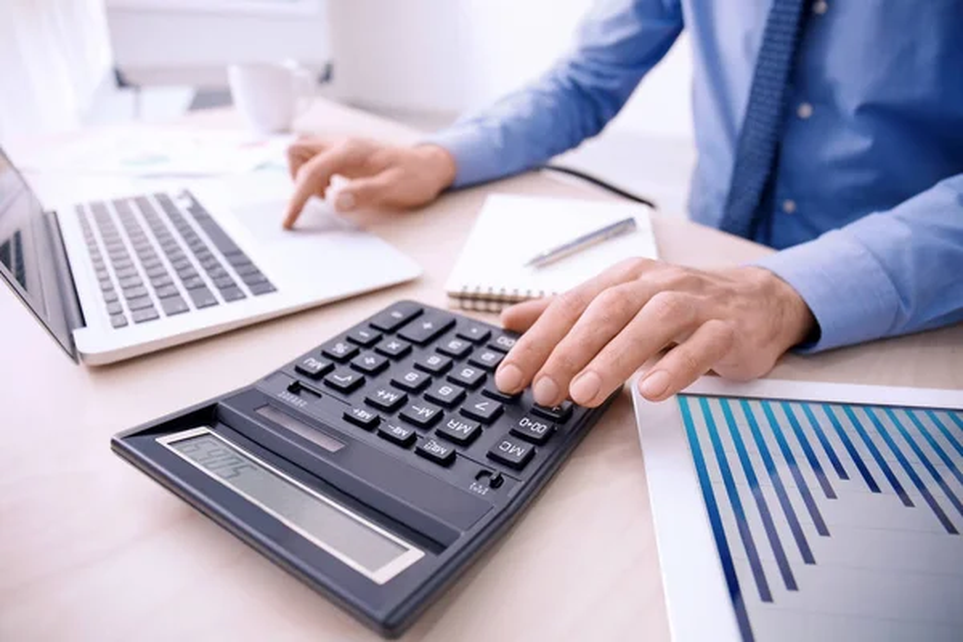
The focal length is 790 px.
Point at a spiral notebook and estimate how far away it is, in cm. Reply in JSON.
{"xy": [532, 236], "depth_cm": 48.5}
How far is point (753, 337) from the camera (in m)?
0.369
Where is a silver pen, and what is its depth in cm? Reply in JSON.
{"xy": [583, 243], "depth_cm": 46.9}
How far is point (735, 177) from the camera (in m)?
0.615
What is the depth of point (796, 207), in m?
0.609
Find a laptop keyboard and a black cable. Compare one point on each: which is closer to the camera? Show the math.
Laptop keyboard: at (164, 259), depth ≈ 44.1 cm
Black cable: at (601, 183), depth ≈ 68.6 cm
Comparison: 44.1 < 68.6
Answer: laptop keyboard
